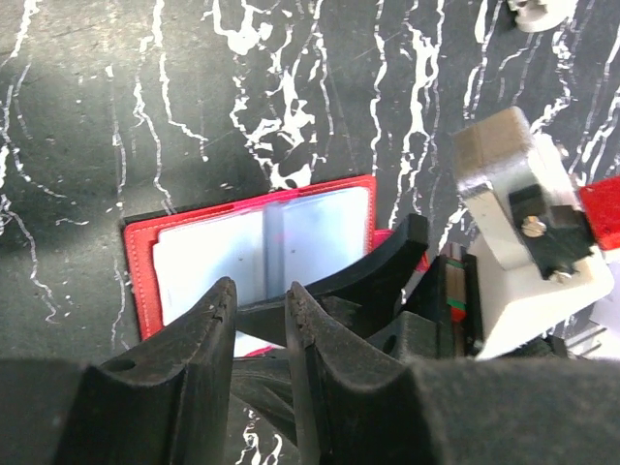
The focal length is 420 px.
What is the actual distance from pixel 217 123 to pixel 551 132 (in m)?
0.323

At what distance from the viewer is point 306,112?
236 millimetres

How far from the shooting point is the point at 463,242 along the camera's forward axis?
36.8cm

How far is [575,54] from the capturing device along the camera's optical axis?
37.8cm

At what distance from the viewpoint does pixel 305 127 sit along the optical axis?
238 millimetres

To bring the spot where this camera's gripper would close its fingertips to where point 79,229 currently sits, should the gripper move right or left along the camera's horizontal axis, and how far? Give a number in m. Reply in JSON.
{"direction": "left", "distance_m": 0.087}

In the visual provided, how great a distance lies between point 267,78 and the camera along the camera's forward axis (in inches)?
8.48

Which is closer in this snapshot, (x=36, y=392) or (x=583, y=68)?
(x=36, y=392)

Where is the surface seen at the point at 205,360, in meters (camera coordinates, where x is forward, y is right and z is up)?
(0.079, -0.020, -0.025)

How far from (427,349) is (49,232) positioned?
0.162 m

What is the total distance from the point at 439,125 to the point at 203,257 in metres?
0.191

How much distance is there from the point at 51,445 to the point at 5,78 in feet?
0.567

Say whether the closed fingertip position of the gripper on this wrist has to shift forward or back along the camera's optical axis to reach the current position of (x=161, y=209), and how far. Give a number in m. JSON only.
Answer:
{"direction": "forward", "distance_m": 0.055}

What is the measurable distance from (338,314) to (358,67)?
14.2 cm

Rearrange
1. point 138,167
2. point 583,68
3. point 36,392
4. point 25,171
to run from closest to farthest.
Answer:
point 36,392
point 25,171
point 138,167
point 583,68

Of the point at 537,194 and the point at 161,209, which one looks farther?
the point at 161,209

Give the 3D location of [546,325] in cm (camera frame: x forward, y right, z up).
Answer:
(14.1, 7.5, -3.0)

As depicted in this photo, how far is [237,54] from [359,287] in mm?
127

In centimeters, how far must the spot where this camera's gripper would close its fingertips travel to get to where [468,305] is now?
7.8

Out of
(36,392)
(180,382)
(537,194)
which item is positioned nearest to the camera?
(36,392)

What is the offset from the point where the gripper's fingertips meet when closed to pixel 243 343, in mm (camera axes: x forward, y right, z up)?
(109, -23, -50)

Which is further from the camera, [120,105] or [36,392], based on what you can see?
[120,105]

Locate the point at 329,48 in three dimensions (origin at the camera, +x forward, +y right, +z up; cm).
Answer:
(23.2, 1.0, 10.1)

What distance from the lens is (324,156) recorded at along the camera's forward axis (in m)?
0.252

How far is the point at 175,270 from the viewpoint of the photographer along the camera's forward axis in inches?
8.37

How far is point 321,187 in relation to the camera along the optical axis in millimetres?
254

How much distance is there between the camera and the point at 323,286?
0.707 ft
